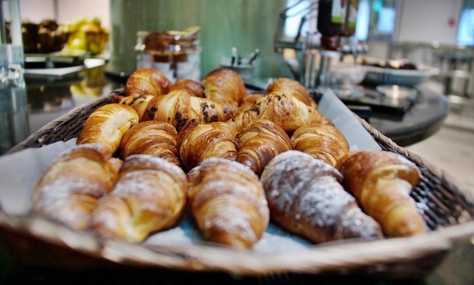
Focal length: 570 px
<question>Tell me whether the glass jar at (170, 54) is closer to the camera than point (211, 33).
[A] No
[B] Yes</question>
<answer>[B]</answer>
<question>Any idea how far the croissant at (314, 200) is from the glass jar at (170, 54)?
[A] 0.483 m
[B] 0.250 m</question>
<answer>[A]</answer>
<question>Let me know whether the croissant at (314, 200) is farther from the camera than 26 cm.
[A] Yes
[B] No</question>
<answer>[A]</answer>
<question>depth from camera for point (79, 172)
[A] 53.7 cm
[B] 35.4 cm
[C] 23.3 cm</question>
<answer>[A]</answer>
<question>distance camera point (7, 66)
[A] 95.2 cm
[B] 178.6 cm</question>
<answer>[A]</answer>
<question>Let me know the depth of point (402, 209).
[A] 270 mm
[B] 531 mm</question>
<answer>[B]</answer>
